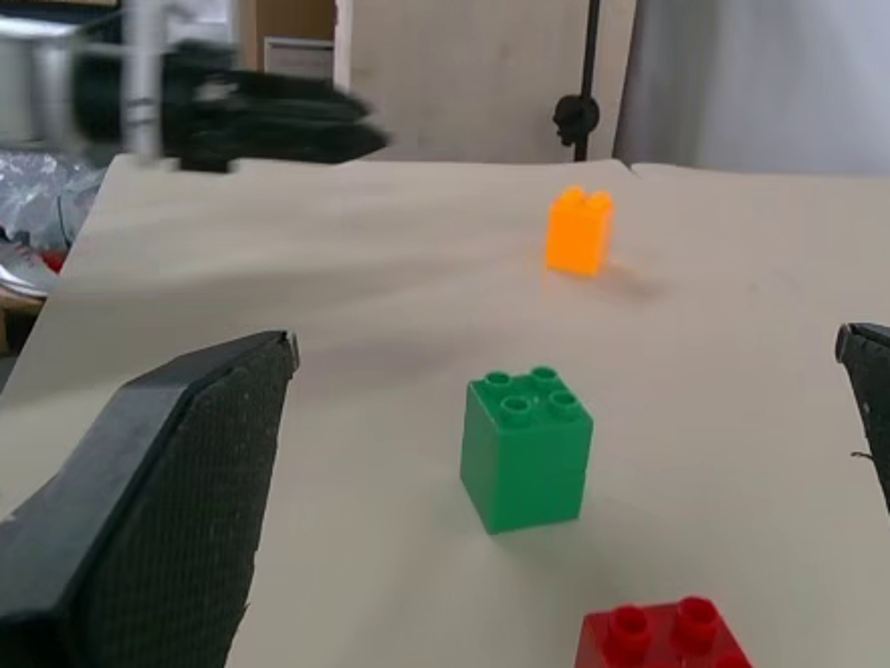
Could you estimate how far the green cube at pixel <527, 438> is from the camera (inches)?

I'd estimate 9.4 inches.

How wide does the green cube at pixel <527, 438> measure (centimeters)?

The green cube at pixel <527, 438>: about 4.2 centimeters.

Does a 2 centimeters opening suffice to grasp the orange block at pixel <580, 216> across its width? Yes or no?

no

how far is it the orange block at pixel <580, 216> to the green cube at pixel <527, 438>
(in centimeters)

Around 23.1 centimeters.

